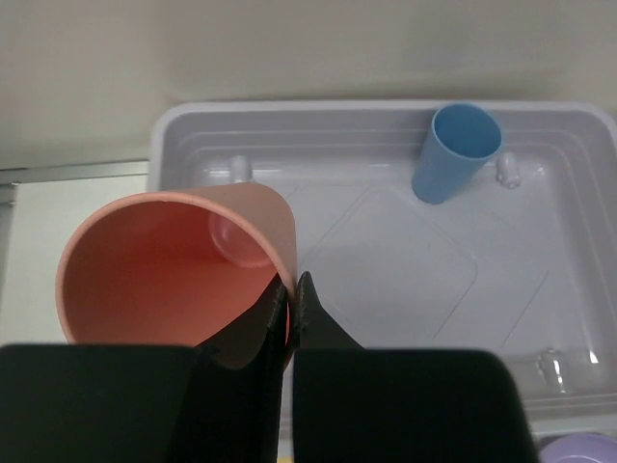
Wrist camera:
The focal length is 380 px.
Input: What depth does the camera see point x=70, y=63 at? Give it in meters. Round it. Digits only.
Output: 0.39
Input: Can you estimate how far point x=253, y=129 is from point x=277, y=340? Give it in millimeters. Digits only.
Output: 448
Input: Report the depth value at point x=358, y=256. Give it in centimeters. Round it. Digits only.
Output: 53
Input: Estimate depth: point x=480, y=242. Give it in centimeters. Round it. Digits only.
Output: 54
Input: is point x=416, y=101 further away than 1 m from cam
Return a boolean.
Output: false
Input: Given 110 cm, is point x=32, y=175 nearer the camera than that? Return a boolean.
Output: true
